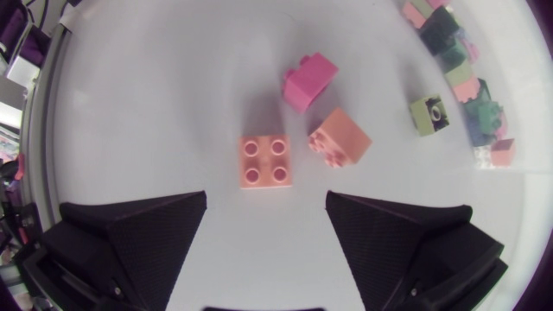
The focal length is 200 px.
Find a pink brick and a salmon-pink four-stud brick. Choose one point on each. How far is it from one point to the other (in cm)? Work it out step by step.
Pink brick: pixel (308, 80), depth ≈ 11.2 cm
Salmon-pink four-stud brick: pixel (263, 150), depth ≈ 11.6 cm
Gap across the image ≈ 5.0 cm
Depth gap = 11.6 - 11.2 = 0.4 cm
Straight-line distance = sqrt(gap across the image^2 + depth gap^2) = sqrt(5.0^2 + 0.4^2) = 5.0 cm
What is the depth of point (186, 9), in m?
0.15
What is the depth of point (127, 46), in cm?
14.9
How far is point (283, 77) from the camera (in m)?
0.14
